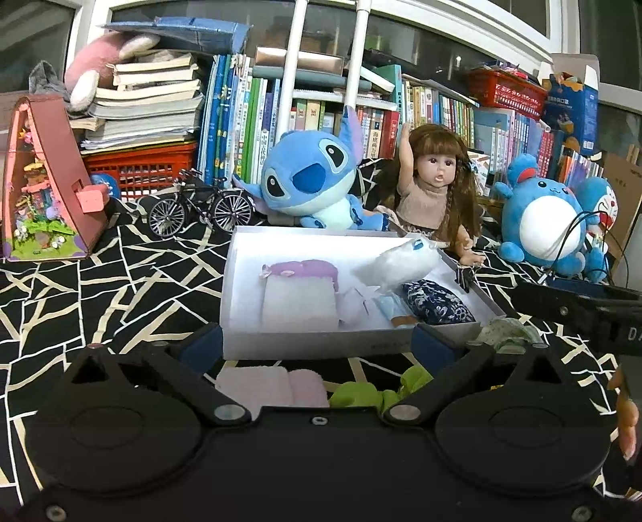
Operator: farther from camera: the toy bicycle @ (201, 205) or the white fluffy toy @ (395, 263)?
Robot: the toy bicycle
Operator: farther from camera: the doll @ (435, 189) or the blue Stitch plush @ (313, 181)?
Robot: the doll
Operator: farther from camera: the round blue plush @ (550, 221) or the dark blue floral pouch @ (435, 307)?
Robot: the round blue plush
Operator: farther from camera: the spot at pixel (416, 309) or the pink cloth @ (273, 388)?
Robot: the spot at pixel (416, 309)
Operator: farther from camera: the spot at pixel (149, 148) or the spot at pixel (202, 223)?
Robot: the spot at pixel (202, 223)
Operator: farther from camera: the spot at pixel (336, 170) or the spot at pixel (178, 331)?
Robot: the spot at pixel (336, 170)
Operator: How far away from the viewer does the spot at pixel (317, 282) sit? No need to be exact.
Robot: roughly 0.27m
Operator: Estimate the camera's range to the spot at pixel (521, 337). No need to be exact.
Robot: roughly 0.22m
